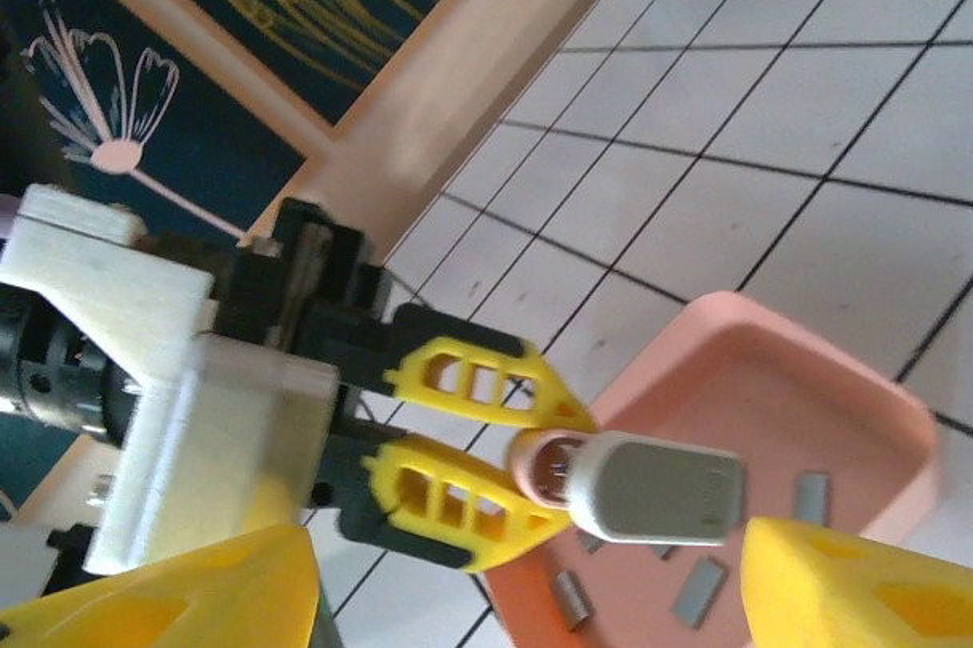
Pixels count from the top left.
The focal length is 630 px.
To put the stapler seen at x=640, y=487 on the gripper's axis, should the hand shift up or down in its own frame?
down
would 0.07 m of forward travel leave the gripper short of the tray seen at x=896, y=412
yes
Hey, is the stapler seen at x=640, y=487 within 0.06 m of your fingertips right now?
no
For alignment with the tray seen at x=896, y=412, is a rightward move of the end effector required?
yes
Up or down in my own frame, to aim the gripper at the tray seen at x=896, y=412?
down
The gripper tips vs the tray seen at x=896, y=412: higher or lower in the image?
lower
